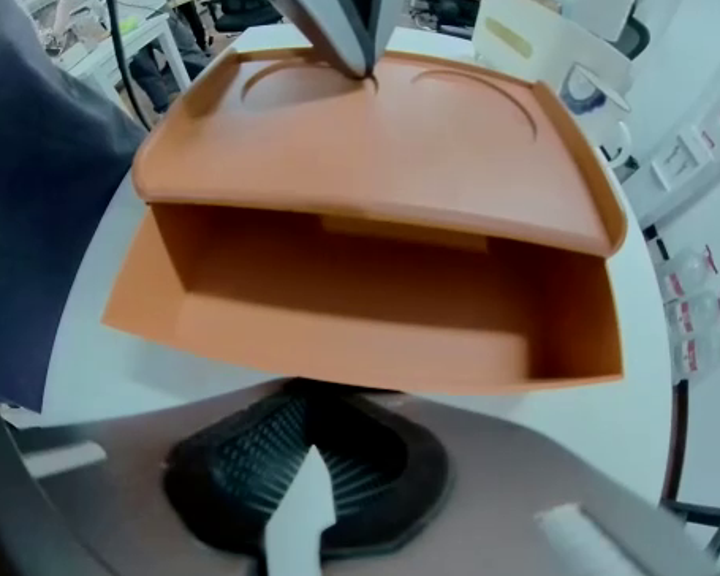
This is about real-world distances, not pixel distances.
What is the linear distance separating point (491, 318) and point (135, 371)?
23.7 cm

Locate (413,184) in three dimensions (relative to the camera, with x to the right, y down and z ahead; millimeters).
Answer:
(23, -41, 91)

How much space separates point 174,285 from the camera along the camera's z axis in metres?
0.123

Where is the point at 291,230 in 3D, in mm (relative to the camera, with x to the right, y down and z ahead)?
(-44, -38, 148)

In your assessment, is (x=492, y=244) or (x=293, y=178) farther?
(x=492, y=244)

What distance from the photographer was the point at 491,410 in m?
0.140

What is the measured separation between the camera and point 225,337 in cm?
13.2

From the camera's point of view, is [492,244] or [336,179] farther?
[492,244]

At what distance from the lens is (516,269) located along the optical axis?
0.514 feet

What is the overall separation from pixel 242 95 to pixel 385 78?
0.088m

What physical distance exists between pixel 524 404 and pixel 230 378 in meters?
0.189

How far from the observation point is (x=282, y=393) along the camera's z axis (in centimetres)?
8.9

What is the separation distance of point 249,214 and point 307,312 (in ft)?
0.265

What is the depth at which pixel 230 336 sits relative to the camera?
0.133 meters

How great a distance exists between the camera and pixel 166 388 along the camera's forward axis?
0.118 metres

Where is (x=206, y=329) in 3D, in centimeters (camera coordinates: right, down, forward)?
(-9.5, 2.9, 13.1)

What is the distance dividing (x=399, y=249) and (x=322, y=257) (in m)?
0.050

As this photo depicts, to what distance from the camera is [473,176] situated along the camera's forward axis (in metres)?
0.096

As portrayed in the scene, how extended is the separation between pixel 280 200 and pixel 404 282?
0.089 metres

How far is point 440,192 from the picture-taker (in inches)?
3.60

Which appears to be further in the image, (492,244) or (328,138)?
(492,244)
